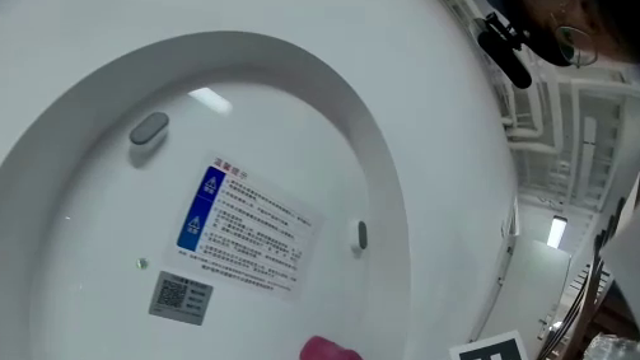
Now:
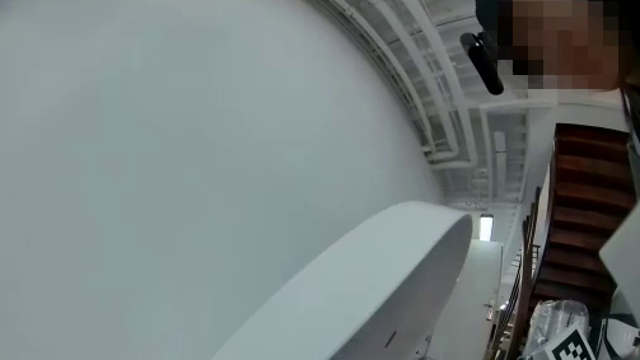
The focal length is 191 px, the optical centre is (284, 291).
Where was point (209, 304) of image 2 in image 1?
hidden
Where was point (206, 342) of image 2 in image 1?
hidden
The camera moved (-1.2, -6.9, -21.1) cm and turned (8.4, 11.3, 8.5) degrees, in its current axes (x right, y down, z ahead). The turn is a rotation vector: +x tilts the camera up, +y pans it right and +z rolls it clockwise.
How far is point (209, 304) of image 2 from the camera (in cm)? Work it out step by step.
Same point in image 1: hidden, so can't triangulate
Depth by eye ≈ 50.5 cm
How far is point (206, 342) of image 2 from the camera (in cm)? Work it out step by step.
Same point in image 1: hidden, so can't triangulate
Depth by eye ≈ 51.3 cm
